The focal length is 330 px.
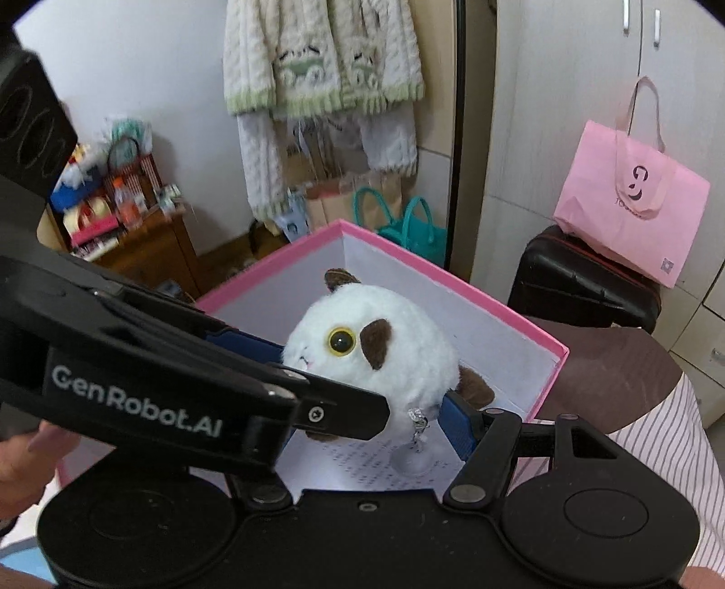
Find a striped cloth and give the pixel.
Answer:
(670, 435)

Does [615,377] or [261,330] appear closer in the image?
[261,330]

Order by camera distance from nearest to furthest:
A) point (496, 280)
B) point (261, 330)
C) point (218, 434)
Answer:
point (218, 434)
point (261, 330)
point (496, 280)

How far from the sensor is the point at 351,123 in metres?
1.08

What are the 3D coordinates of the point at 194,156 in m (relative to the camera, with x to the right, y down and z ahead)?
(-0.706, -0.667, 1.132)

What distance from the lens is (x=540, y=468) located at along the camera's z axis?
22.5 cm

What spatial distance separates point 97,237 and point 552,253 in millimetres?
1276

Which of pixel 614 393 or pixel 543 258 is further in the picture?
pixel 543 258

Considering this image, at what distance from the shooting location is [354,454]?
0.24 m

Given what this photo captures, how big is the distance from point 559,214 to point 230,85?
0.80m

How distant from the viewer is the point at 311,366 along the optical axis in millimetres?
117

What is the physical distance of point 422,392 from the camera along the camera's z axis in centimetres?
12.1

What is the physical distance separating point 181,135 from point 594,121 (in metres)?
1.37

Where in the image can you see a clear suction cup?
[414, 457]

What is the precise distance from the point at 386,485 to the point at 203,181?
1.41m

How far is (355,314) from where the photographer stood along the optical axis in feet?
0.40

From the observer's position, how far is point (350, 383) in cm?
11.5

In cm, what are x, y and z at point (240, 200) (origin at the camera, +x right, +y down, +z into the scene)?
(-57.7, -54.6, 140.2)

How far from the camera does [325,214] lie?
3.303 ft
